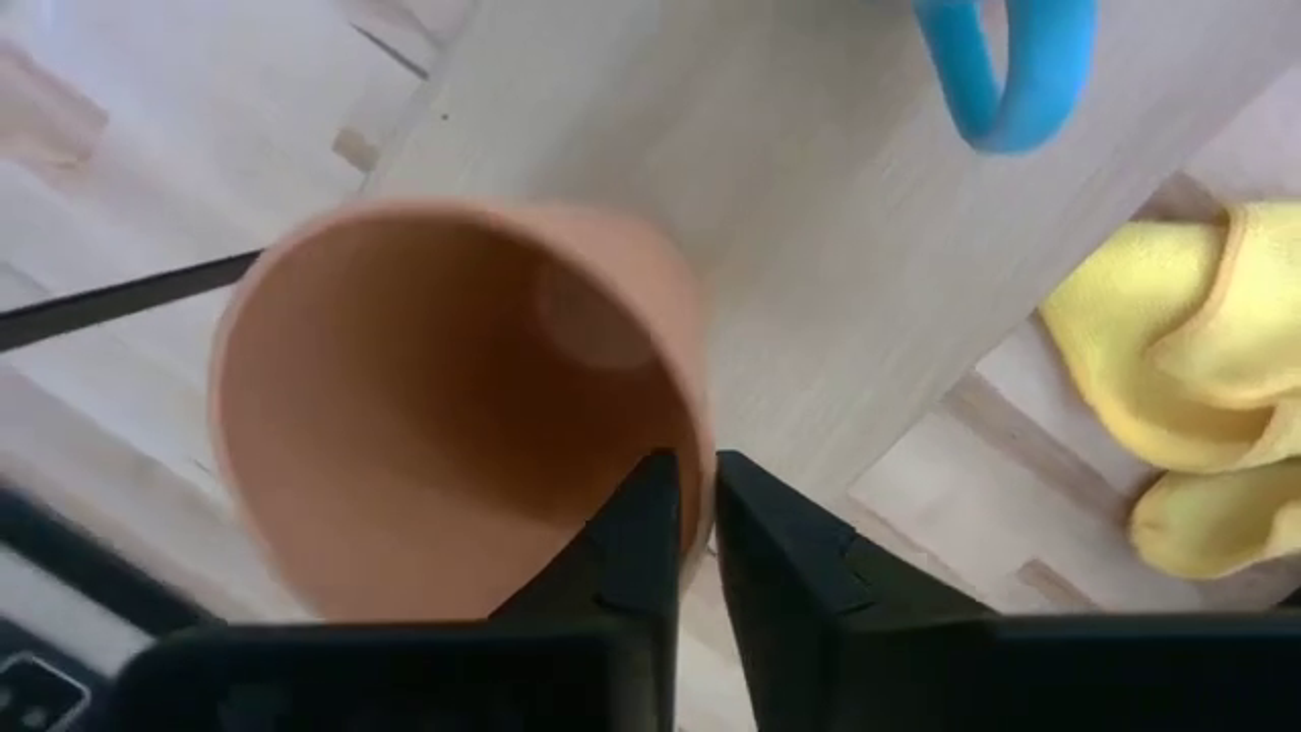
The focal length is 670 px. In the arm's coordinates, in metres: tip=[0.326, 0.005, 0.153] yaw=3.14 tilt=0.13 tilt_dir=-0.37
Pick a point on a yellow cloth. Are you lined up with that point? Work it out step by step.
Yellow cloth: pixel (1171, 316)
Where the gripper would land: (725, 309)
Offset right in the picture ≈ 0.157 m
Offset up in the picture ≈ -0.003 m
Picture right, in the arm's axes = (cos(yaw), sin(yaw)) = (cos(3.14), sin(3.14)) = (-1.000, 0.002)
Picture up, in the arm's axes = (-sin(yaw), cos(yaw)) = (-0.002, -1.000)
Move = offset right × picture right + offset up × picture up = 0.157 × (-1.000, 0.002) + (-0.003) × (-0.002, -1.000) = (-0.157, 0.003) m
Target = tip + move = (0.326, 0.005) + (-0.157, 0.003) = (0.169, 0.008) m
Length of the move = √((-0.157)² + 0.003²) = 0.157 m
Lined up (within 0.02 m)? 0.157 ≥ 0.02, so no
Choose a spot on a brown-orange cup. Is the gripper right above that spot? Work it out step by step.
Brown-orange cup: pixel (458, 358)
Where the gripper would land: (725, 309)
Offset right in the picture ≈ -0.067 m
Offset up in the picture ≈ 0.000 m
Picture right, in the arm's axes = (cos(yaw), sin(yaw)) = (cos(3.14), sin(3.14)) = (-1.000, 0.002)
Picture up, in the arm's axes = (-sin(yaw), cos(yaw)) = (-0.002, -1.000)
Move = offset right × picture right + offset up × picture up = -0.067 × (-1.000, 0.002) + 0.000 × (-0.002, -1.000) = (0.067, 0.000) m
Target = tip + move = (0.326, 0.005) + (0.067, 0.000) = (0.393, 0.005) m
Length of the move = √(0.067² + 0.000²) = 0.067 m
Lined up (within 0.02 m)? 0.067 ≥ 0.02, so no
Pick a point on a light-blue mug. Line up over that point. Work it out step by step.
Light-blue mug: pixel (1009, 114)
Where the gripper would land: (725, 309)
Offset right in the picture ≈ 0.054 m
Offset up in the picture ≈ 0.058 m
Picture right, in the arm's axes = (cos(yaw), sin(yaw)) = (cos(3.14), sin(3.14)) = (-1.000, 0.002)
Picture up, in the arm's axes = (-sin(yaw), cos(yaw)) = (-0.002, -1.000)
Move = offset right × picture right + offset up × picture up = 0.054 × (-1.000, 0.002) + 0.058 × (-0.002, -1.000) = (-0.054, -0.058) m
Target = tip + move = (0.326, 0.005) + (-0.054, -0.058) = (0.272, -0.053) m
Length of the move = √((-0.054)² + (-0.058)²) = 0.079 m
Lined up already (within 0.02 m)? 0.079 ≥ 0.02, so no
